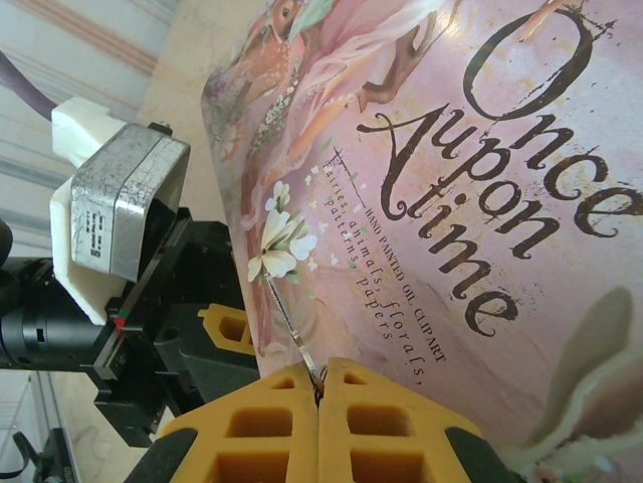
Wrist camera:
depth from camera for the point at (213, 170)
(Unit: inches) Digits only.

14.3

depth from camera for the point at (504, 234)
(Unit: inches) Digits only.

3.8

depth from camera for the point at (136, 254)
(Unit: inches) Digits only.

5.1

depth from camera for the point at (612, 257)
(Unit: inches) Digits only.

3.2

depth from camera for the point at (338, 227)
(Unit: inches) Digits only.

5.0

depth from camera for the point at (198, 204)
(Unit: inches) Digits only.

14.5

